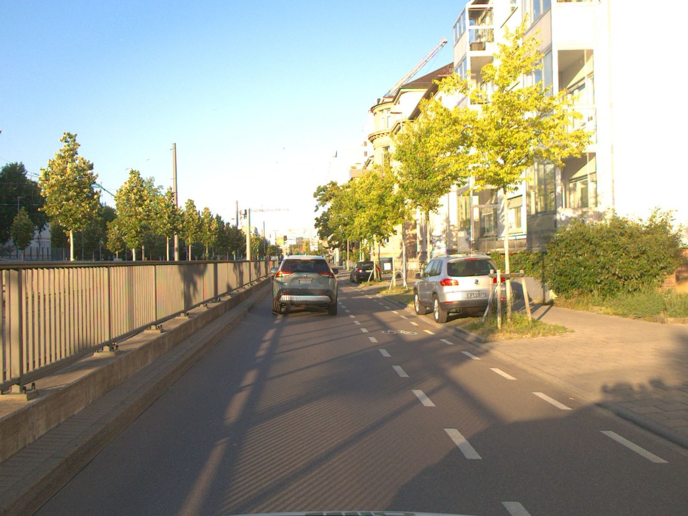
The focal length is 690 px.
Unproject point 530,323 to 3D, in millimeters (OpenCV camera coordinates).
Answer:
(3896, 1299, 14657)

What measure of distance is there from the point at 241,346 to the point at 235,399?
4.66m

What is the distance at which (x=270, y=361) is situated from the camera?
10608mm

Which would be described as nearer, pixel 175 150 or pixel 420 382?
pixel 420 382

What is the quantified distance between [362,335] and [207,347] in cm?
392

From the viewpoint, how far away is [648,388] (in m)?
8.28

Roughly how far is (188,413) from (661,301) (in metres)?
12.2

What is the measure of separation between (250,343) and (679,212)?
1433 cm

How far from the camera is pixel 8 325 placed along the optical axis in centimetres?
501

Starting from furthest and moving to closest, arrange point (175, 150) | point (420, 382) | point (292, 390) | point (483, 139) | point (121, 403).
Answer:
1. point (175, 150)
2. point (483, 139)
3. point (420, 382)
4. point (292, 390)
5. point (121, 403)

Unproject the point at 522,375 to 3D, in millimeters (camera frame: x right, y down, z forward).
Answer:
(2539, 1587, 9971)

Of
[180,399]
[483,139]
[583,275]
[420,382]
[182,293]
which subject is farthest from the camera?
[583,275]

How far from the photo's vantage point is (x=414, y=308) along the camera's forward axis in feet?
74.3

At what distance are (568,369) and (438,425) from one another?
4.06m

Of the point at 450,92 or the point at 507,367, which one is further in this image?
the point at 450,92

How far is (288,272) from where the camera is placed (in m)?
18.7

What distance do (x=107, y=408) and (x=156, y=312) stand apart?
12.8ft

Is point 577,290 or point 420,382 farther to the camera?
point 577,290

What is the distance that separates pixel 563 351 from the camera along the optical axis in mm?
11477

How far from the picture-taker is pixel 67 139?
27.8m

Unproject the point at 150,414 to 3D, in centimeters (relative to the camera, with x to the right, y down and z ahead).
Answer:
(-191, 147, 680)

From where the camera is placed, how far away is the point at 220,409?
7127 millimetres

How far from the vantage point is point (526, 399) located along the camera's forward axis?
318 inches
